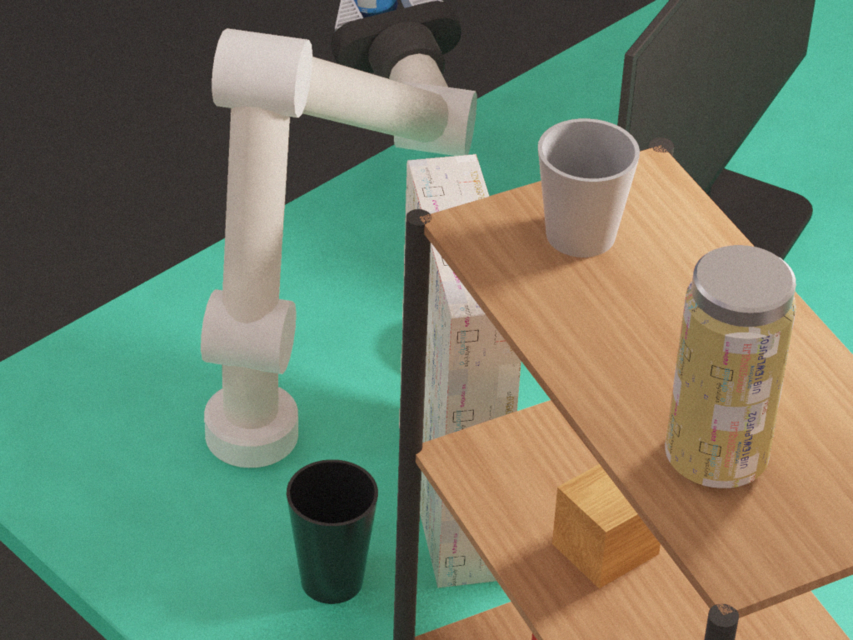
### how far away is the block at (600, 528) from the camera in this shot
1.68 m.

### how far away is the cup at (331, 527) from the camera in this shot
1.93 m.

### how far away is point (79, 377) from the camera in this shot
2.21 m.

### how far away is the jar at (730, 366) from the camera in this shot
1.40 m.

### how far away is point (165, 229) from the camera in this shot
3.81 m.

